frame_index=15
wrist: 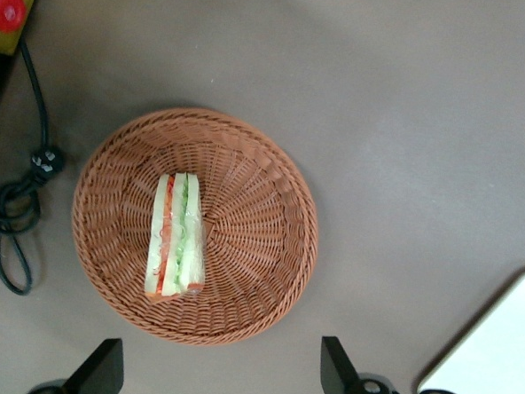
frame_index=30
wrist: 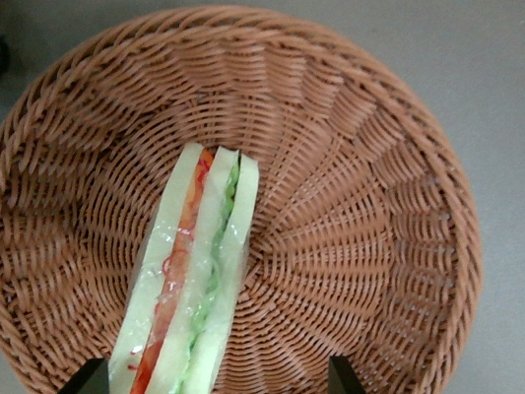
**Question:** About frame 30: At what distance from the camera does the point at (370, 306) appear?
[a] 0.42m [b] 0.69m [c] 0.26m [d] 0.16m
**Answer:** c

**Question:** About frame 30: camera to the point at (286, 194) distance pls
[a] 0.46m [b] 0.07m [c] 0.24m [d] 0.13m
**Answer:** c

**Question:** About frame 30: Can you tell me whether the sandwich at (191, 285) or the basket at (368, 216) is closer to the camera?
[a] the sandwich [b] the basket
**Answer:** a

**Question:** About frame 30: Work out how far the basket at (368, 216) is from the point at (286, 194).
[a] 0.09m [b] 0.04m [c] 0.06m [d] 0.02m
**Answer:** c

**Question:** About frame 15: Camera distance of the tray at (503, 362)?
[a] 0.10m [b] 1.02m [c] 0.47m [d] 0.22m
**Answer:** c

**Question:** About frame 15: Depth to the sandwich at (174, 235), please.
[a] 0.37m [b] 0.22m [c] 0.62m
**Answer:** a

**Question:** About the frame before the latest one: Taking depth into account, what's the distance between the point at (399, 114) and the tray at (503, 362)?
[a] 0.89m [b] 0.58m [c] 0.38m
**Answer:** c

